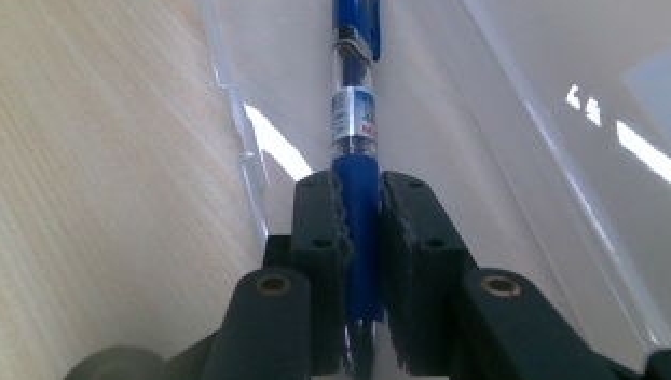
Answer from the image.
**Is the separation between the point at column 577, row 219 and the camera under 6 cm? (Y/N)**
N.

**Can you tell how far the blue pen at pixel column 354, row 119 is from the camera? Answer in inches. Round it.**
4 in.

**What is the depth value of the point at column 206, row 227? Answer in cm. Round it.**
13 cm.

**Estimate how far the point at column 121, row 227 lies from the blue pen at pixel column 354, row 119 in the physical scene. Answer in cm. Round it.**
7 cm.

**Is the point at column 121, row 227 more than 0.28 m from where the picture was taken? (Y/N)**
N.

